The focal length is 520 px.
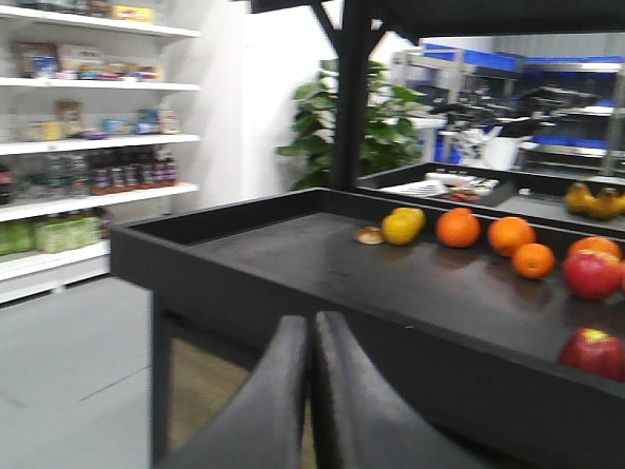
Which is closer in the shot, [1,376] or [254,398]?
[254,398]

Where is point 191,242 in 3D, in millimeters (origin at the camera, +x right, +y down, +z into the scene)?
(-269, 19, 1158)

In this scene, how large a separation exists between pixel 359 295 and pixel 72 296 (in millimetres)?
2007

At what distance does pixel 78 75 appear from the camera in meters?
2.58

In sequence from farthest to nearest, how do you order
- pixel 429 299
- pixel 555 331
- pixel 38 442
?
pixel 38 442, pixel 429 299, pixel 555 331

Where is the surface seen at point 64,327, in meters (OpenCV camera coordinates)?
(-1.035, 0.388, 2.205)

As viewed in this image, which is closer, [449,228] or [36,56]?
[449,228]

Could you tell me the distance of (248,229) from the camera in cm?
130.5

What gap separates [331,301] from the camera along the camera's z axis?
73.0 cm

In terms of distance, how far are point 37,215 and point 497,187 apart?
6.720 feet

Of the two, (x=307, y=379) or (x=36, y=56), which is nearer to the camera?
(x=307, y=379)

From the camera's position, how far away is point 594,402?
54.8 cm

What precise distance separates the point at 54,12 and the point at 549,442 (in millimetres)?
2701

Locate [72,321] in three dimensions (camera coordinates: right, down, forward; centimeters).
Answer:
(-102.7, 37.4, 225.3)

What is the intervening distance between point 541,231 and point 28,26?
2523 millimetres

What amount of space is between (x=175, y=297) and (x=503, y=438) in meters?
0.58

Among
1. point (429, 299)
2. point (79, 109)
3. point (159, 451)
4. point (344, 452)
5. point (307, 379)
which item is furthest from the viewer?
point (79, 109)

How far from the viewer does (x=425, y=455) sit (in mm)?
67

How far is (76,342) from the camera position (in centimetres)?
208.8

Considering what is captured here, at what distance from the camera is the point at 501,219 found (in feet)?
3.97

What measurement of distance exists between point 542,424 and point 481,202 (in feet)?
3.67

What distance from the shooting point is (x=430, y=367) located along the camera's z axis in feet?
2.15

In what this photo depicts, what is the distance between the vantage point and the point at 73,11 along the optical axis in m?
2.53
